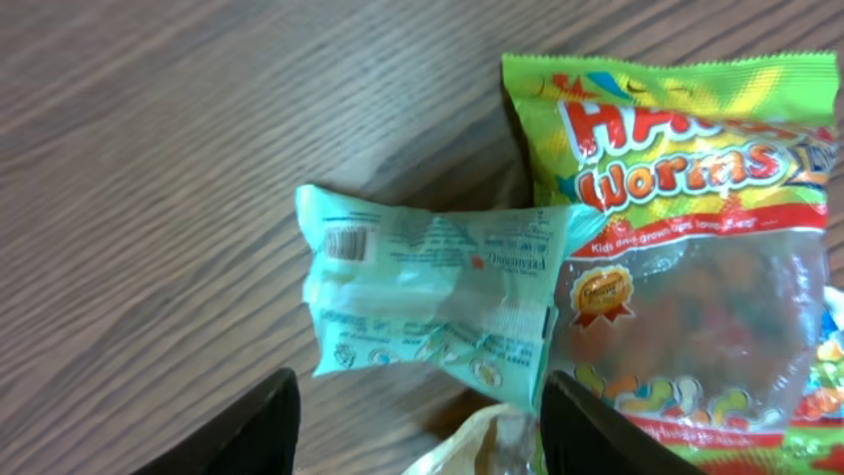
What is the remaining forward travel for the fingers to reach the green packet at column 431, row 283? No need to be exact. About 7 cm.
